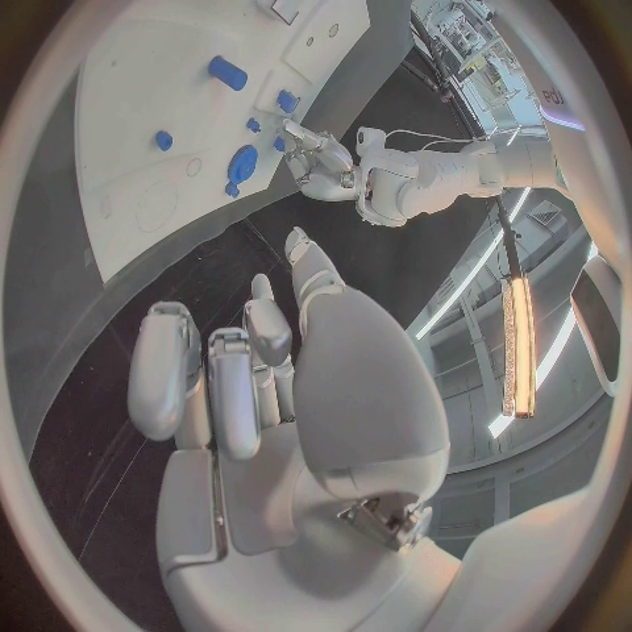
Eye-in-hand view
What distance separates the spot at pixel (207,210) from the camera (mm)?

262

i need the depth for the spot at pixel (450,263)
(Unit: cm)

103.4

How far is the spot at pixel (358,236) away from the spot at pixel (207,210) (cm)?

92.4

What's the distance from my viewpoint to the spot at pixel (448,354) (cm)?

224.3

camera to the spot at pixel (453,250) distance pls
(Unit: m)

0.995

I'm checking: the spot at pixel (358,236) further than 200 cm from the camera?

no

